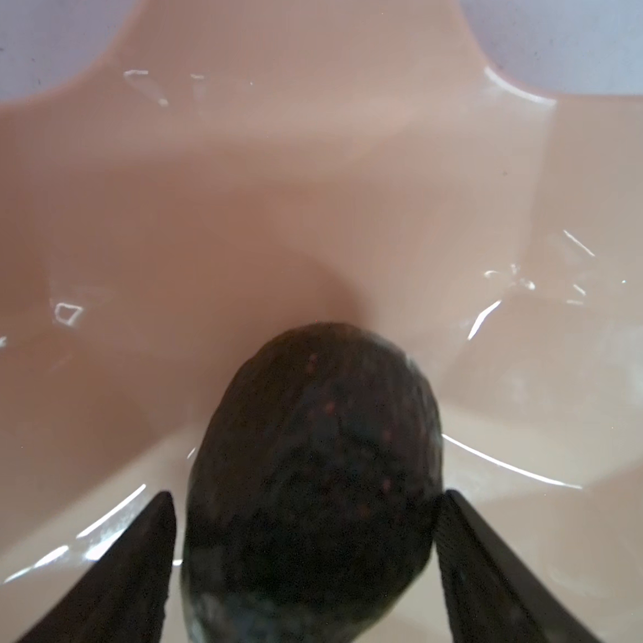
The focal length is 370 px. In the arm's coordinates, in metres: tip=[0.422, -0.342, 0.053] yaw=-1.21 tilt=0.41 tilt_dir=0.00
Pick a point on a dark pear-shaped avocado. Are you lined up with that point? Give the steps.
Dark pear-shaped avocado: pixel (316, 480)
Where the gripper would land: (298, 520)
Error right in the picture ≈ 0.000 m
Error up in the picture ≈ 0.022 m
Picture right, in the arm's axes = (cos(yaw), sin(yaw)) = (cos(-1.21), sin(-1.21)) = (0.353, -0.936)
Picture up, in the arm's axes = (-sin(yaw), cos(yaw)) = (0.936, 0.353)
Move = error right × picture right + error up × picture up = 0.000 × (0.353, -0.936) + 0.022 × (0.936, 0.353) = (0.021, 0.008) m
Target = tip + move = (0.422, -0.342) + (0.021, 0.008) = (0.443, -0.334) m
Distance to move = √(0.021² + 0.008²) = 0.022 m
Lined up (within 0.02 m)? 0.022 ≥ 0.02, so no
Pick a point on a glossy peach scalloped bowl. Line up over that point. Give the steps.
Glossy peach scalloped bowl: pixel (39, 265)
Where the gripper would land: (298, 520)
Error right in the picture ≈ -0.055 m
Error up in the picture ≈ 0.059 m
Picture right, in the arm's axes = (cos(yaw), sin(yaw)) = (cos(-1.21), sin(-1.21)) = (0.353, -0.936)
Picture up, in the arm's axes = (-sin(yaw), cos(yaw)) = (0.936, 0.353)
Move = error right × picture right + error up × picture up = -0.055 × (0.353, -0.936) + 0.059 × (0.936, 0.353) = (0.036, 0.072) m
Target = tip + move = (0.422, -0.342) + (0.036, 0.072) = (0.458, -0.270) m
Distance to move = √(0.036² + 0.072²) = 0.080 m
Lined up to begin with (within 0.02 m)? 0.080 ≥ 0.02, so no
